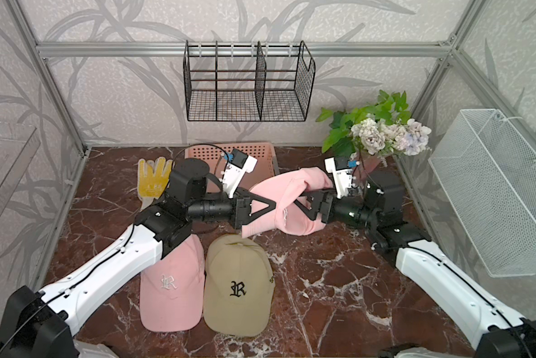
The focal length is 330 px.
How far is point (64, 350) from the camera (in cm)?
41.8
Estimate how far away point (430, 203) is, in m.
1.10
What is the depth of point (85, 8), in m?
0.89
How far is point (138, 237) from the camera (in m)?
0.54
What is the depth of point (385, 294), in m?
0.89
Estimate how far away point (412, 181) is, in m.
1.19
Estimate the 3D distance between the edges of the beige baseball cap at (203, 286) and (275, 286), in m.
0.19
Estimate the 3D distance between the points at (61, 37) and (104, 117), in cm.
29.6
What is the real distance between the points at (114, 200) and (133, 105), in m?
0.33
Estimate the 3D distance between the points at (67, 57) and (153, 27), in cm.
28.6
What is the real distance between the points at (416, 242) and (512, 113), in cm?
46.5
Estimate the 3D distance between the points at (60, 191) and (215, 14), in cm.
76.6
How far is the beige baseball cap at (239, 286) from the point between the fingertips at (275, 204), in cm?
26.8
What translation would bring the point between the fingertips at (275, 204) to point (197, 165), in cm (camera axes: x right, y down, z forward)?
-15.2, -7.9, -9.3
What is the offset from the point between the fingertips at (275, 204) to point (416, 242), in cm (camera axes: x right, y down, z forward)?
22.9, 5.7, -10.6
